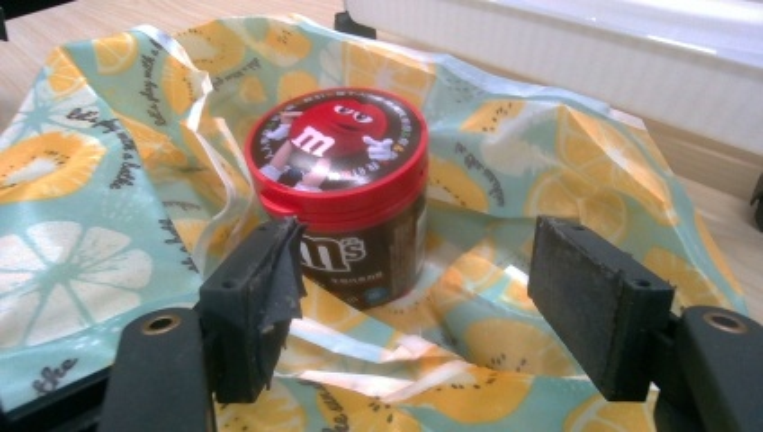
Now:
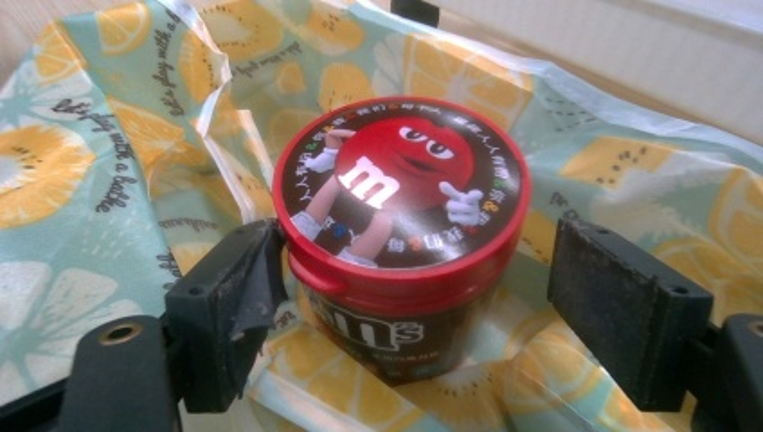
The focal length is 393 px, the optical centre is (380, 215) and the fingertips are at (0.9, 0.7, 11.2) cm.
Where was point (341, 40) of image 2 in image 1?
[292, 52]
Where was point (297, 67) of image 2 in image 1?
[257, 81]
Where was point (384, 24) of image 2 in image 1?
[325, 34]
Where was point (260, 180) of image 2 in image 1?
[237, 170]
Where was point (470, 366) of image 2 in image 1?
[413, 293]
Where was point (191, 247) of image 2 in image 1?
[183, 221]
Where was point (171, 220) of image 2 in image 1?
[165, 202]
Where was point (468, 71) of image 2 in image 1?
[389, 64]
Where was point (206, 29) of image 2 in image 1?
[186, 54]
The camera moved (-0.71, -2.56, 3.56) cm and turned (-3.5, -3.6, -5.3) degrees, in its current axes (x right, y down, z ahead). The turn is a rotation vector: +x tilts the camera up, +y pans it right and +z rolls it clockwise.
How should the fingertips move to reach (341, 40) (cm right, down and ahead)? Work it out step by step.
Same point in image 1: (292, 52)
Lens distortion: small
Corrected for the turn = (292, 52) rotated by (3.5, 3.6, 5.3) degrees = (332, 19)
Parallax in y = 19 - 40 = -21 px
Pixels from centre = 19 - 215 = -196 px
Depth = (focal length · move down - pixels from centre · move ahead) / parallax = (393 · (-2.56) - (-196) · 3.56) / (-21) = (-1006.08 - (-697.76)) / (-21) = -308.32 / (-21) = 14.7 cm
Right of the camera = (x - centre x) · depth / focal length = (341 - 380) · 14.7 / 393 = -1.5 cm
Down from the camera = (y - centre y) · depth / focal length = (40 - 215) · 14.7 / 393 = -6.5 cm
Offset = (right, down, depth) - fingertips = (-1.5, -6.5, 14.7) - (0.9, 0.7, 11.2) = (-2.4, -7.2, 3.5) cm
Would closing now pinch that exact spot? no
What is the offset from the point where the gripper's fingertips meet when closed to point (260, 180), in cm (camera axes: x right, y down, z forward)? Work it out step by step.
Same point in image 1: (237, 170)
Lens distortion: small
Corrected for the turn = (237, 170) rotated by (3.5, 3.6, 5.3) degrees = (269, 135)
Parallax in y = 135 - 180 = -45 px
Pixels from centre = 135 - 215 = -80 px
Depth = (focal length · move down - pixels from centre · move ahead) / parallax = (393 · (-2.56) - (-80) · 3.56) / (-45) = (-1006.08 - (-284.8)) / (-45) = -721.28 / (-45) = 16.0 cm
Right of the camera = (x - centre x) · depth / focal length = (260 - 380) · 16.0 / 393 = -4.9 cm
Down from the camera = (y - centre y) · depth / focal length = (180 - 215) · 16.0 / 393 = -1.4 cm
Offset = (right, down, depth) - fingertips = (-4.9, -1.4, 16.0) - (0.9, 0.7, 11.2) = (-5.8, -2.1, 4.8) cm
Would closing now pinch that exact spot? no
